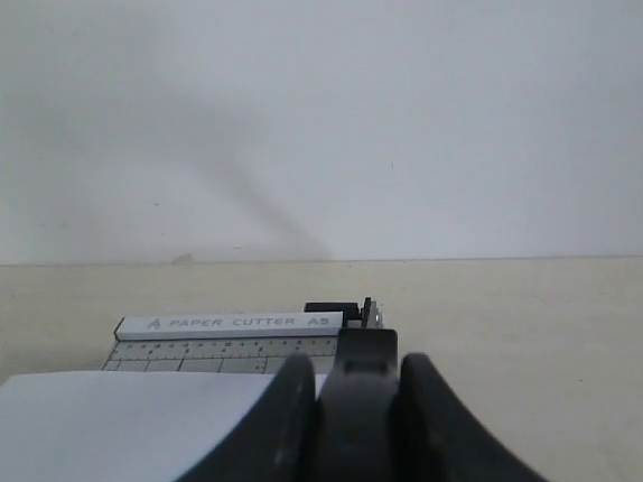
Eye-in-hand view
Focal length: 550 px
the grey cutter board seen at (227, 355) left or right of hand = Left.
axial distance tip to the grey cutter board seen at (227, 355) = 226 millimeters.
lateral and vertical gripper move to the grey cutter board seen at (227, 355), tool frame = Left by 84 millimeters, down by 129 millimeters.
